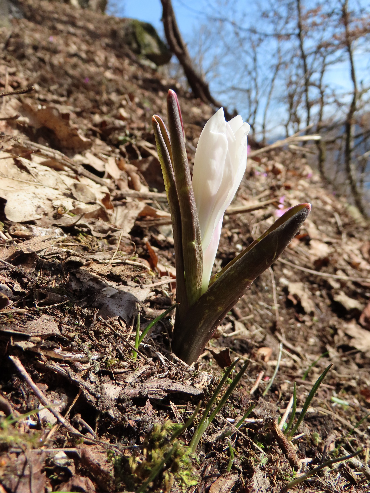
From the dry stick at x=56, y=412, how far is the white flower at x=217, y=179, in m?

It's about 0.103 meters.

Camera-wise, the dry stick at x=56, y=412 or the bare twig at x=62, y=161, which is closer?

I'd say the dry stick.

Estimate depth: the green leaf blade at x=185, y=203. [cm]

Estimated at 13.0 centimeters.

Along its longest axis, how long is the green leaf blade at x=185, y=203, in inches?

around 3.3 inches

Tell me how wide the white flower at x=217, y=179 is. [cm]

I'd put it at 1.9 centimeters.

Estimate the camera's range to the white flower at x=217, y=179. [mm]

Close to 134 millimeters.

